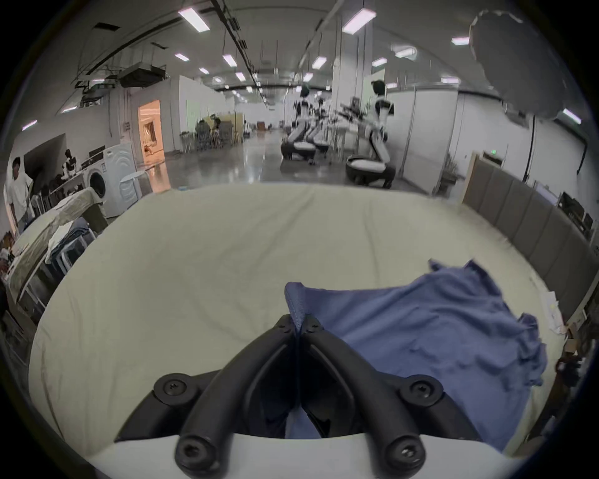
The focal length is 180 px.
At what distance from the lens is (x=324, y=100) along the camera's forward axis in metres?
3.857

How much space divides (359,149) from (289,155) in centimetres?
227.8

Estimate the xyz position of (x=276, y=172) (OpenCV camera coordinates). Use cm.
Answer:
(-39.2, -114.9, 284.0)

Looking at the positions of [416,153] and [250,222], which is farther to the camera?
[416,153]

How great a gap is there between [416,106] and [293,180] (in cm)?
270.7

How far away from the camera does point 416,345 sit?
0.580ft

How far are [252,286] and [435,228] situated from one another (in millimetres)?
639

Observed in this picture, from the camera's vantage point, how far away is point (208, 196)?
629 mm

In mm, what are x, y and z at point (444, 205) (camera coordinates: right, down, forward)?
(812, -195, 769)

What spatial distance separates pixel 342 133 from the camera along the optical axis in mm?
3204

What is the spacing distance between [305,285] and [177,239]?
0.357 metres

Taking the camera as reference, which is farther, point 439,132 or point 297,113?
point 297,113

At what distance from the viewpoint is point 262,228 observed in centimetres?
45.9

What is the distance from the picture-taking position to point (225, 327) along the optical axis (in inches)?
9.13

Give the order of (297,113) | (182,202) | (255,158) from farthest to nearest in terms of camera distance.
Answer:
(255,158) > (297,113) > (182,202)

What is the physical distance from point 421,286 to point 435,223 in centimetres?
44.7

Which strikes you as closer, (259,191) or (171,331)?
(171,331)

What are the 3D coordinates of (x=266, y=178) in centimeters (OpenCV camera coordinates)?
(-50.7, -93.5, 255.1)

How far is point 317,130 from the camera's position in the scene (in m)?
4.250

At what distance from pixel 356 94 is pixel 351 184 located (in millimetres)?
4301

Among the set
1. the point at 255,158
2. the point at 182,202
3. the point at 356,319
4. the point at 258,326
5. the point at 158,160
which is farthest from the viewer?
the point at 158,160

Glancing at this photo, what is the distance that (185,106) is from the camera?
175.16 inches

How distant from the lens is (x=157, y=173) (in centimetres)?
320.0
